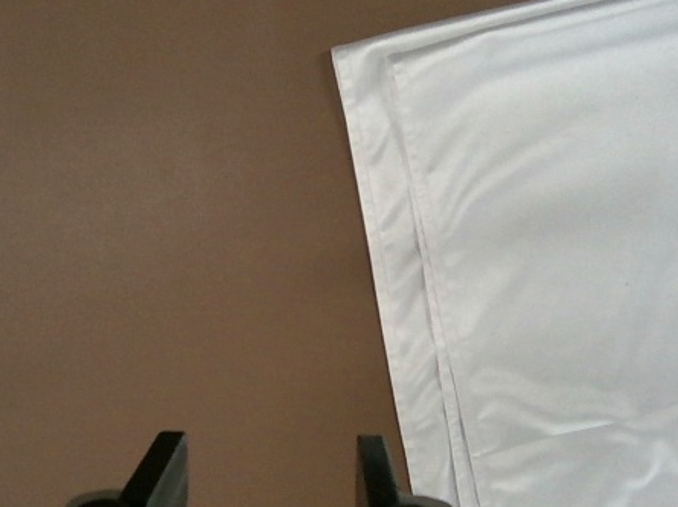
In the plane normal to the approach direction, the tool must move to align with the cloth at (608,267) by 27 cm to the right and 3 cm up.
Ignoring sideways offset, the cloth at (608,267) is ahead of the fingertips along the tool axis by 34 cm.
